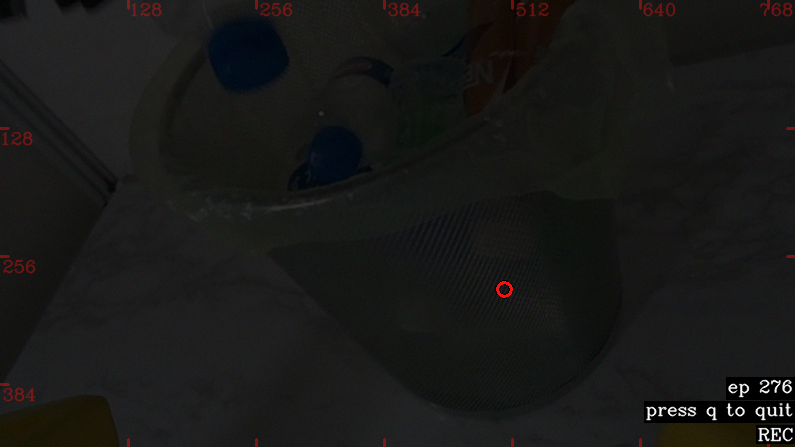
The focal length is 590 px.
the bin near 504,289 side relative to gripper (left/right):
right
